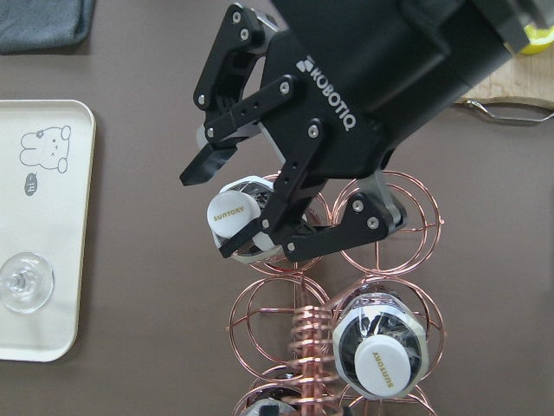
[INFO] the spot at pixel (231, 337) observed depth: 44.7 cm
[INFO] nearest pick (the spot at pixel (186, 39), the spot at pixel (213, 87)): the spot at pixel (213, 87)
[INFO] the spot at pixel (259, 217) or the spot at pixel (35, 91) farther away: the spot at pixel (35, 91)
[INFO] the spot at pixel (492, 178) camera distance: 45.1 cm
